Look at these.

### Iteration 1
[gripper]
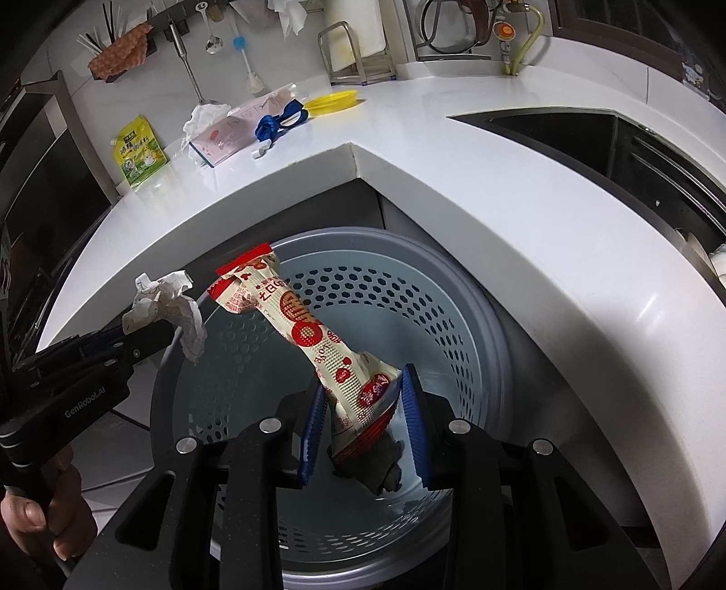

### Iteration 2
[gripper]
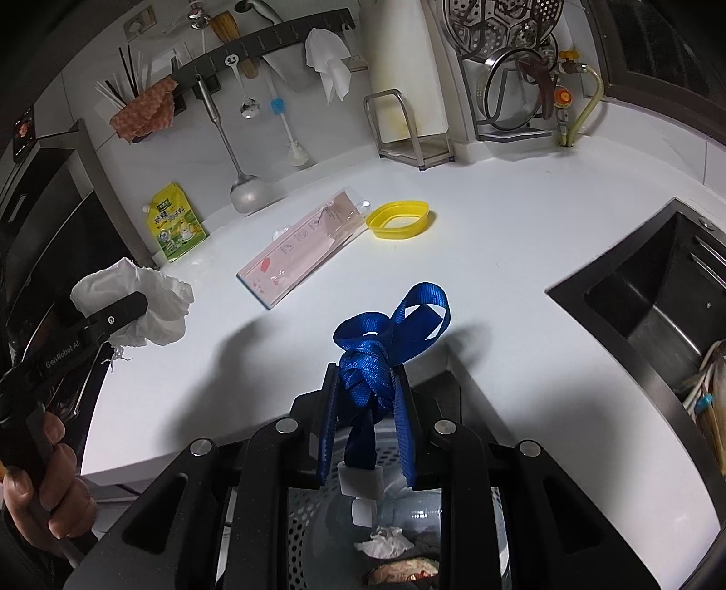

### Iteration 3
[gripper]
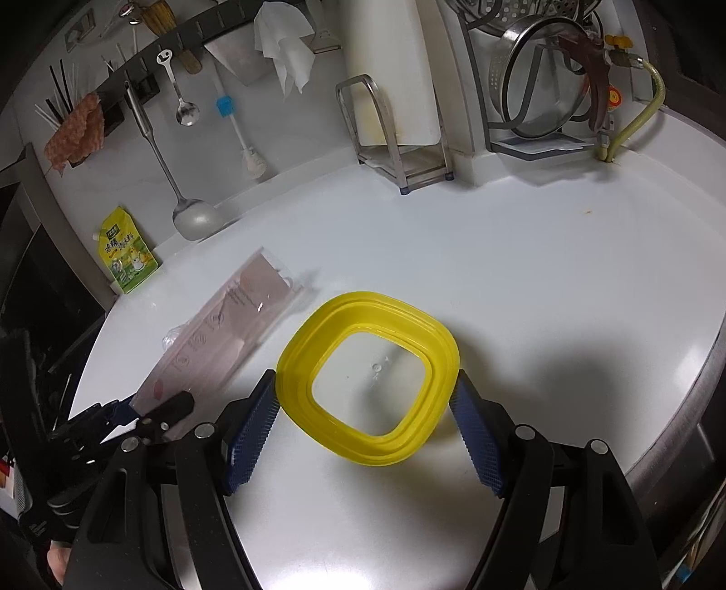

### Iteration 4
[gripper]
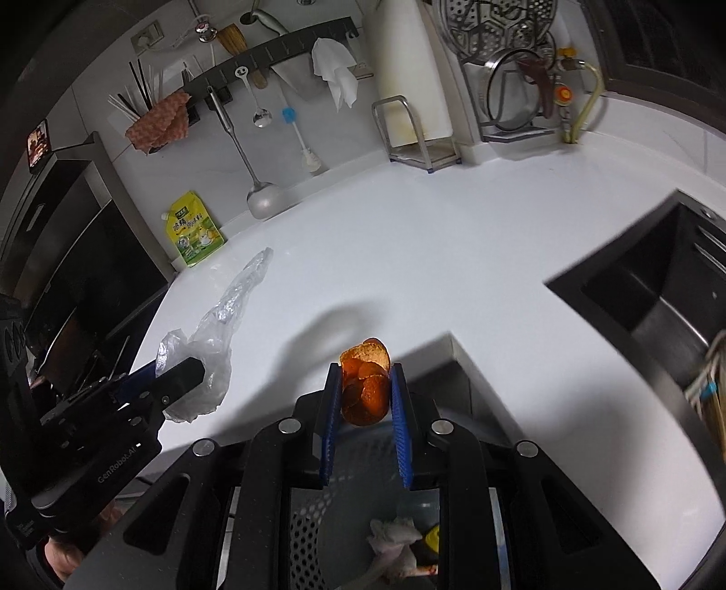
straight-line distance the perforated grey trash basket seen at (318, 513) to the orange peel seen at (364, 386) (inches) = 10
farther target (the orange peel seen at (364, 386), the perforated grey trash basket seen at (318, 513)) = perforated grey trash basket
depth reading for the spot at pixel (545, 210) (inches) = 11
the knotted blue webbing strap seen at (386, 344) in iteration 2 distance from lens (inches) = 5
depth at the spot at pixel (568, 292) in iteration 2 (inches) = 7
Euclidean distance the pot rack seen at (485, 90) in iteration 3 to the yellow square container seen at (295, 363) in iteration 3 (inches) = 14
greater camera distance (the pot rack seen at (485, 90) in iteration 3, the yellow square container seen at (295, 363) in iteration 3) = pot rack
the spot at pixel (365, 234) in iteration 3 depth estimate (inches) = 12
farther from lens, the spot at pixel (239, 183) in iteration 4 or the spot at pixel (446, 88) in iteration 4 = spot at pixel (239, 183) in iteration 4
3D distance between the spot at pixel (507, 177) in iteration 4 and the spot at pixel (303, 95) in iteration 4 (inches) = 19
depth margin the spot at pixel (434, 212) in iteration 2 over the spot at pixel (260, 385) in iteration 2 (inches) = 5
